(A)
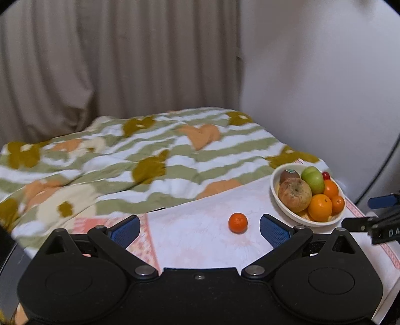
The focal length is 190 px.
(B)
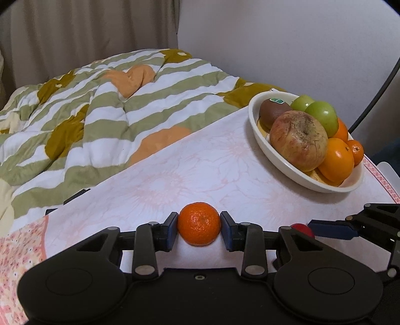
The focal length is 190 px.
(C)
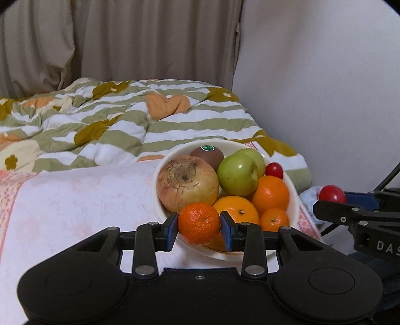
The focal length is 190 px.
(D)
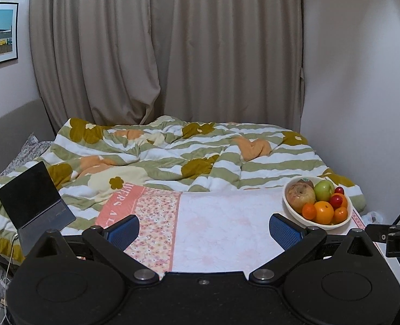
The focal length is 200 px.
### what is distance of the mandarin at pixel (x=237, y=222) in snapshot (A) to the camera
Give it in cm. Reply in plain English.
That's 32.3 centimetres.

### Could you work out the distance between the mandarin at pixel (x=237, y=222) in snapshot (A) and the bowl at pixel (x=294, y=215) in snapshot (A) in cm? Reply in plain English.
Close to 11.5 centimetres.

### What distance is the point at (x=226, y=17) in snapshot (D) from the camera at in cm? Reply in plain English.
Depth: 115.3 centimetres.

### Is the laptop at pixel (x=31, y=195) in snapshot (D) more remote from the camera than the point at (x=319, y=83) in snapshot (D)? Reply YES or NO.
NO

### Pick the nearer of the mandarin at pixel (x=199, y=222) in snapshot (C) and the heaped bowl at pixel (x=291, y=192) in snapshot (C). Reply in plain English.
The mandarin, by the look of it.

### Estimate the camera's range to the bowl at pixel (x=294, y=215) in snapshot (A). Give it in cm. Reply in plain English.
Its depth is about 31.9 centimetres.

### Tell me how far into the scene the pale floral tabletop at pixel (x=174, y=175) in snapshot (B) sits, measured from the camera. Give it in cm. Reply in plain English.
Approximately 19.8 centimetres.

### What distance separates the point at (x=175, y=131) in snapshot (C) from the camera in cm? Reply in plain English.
70.4 centimetres or so.

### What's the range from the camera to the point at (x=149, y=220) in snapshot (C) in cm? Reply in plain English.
About 22.5 centimetres from the camera.

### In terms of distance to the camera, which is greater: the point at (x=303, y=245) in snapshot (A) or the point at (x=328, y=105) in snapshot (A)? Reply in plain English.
The more distant is the point at (x=328, y=105) in snapshot (A).

